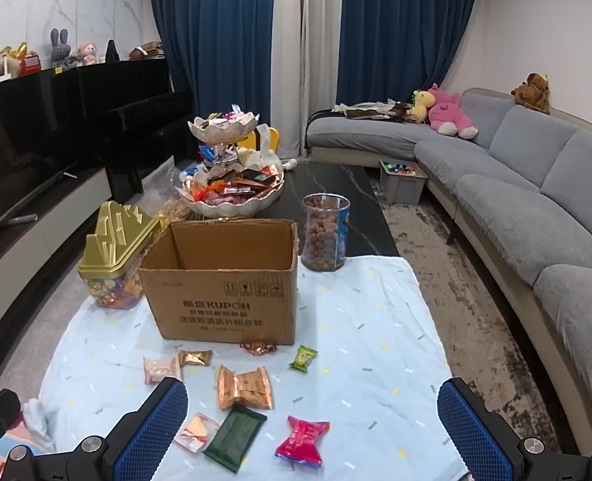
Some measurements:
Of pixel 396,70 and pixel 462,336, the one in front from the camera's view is pixel 462,336.
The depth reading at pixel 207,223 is 0.525 metres.
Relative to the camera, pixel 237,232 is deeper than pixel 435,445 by 0.226 metres.
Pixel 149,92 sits 2.326 metres from the camera.
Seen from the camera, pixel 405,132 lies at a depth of 1.984 metres.
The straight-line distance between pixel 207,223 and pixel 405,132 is 1.880 metres.
